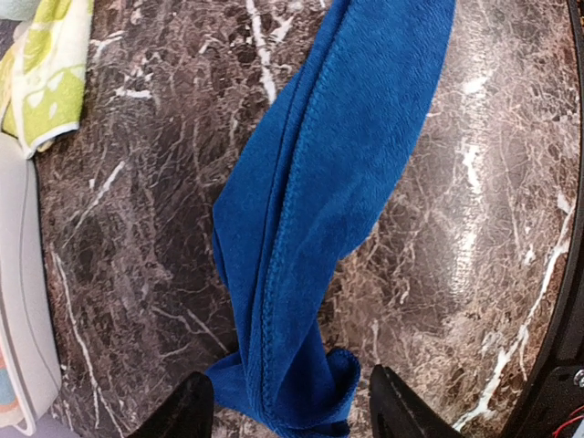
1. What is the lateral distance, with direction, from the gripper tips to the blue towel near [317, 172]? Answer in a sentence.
Measured left/right from the fingertips, the blue towel near [317, 172] sits 1.5cm right.
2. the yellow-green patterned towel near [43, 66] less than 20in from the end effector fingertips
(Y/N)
Y
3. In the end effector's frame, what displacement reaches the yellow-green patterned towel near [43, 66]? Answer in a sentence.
The hand-frame displacement from the fingertips to the yellow-green patterned towel near [43, 66] is 22.7cm left, 13.4cm up and 18.1cm forward.
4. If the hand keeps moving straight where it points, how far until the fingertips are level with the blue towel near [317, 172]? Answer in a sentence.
The gripper's remaining advance to be level with the blue towel near [317, 172] is 10.1cm.
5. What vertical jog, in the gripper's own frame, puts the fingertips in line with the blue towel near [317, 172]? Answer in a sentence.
The gripper's vertical error to the blue towel near [317, 172], expressed in its own frame, is 4.2cm up.
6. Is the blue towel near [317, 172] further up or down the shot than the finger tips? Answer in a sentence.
The blue towel near [317, 172] is further up in the shot.
